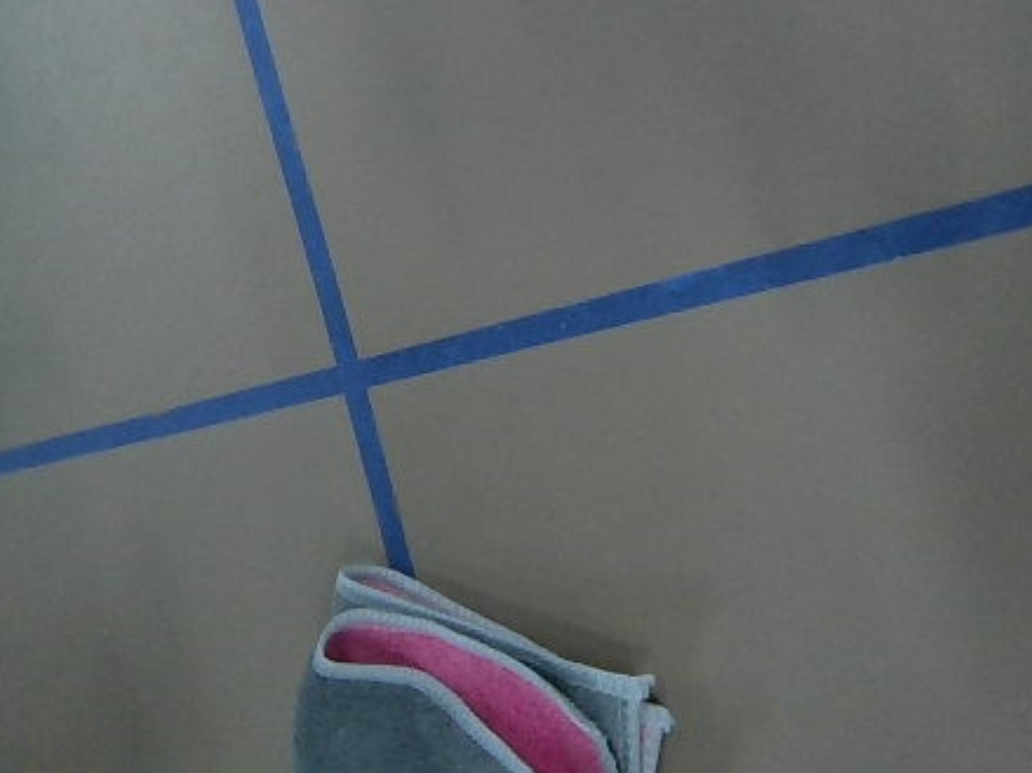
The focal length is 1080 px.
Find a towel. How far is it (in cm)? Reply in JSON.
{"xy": [431, 703], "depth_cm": 34.3}
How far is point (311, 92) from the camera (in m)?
0.370
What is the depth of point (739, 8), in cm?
29.5
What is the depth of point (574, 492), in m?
0.331
